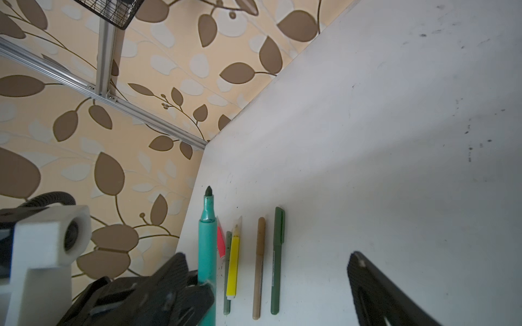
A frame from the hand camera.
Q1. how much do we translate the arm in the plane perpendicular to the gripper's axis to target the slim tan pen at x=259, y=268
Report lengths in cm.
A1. left: 1.1, down: 19.8

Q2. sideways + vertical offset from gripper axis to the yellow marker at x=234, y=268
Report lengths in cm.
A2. left: 6.1, down: 24.0

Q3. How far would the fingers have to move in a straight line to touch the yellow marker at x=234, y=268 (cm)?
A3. 29.6

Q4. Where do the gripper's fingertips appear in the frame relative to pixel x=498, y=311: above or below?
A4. above

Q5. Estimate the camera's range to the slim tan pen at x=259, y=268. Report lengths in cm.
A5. 30.3

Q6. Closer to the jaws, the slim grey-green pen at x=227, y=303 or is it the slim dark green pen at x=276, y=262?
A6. slim dark green pen

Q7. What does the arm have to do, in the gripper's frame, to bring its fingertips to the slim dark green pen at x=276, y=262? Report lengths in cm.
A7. right: 1.6, down: 16.6, forward: 12.0

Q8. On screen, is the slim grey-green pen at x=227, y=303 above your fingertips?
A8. no

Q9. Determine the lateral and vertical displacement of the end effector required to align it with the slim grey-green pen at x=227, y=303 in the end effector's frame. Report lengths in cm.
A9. left: 7.0, down: 27.4

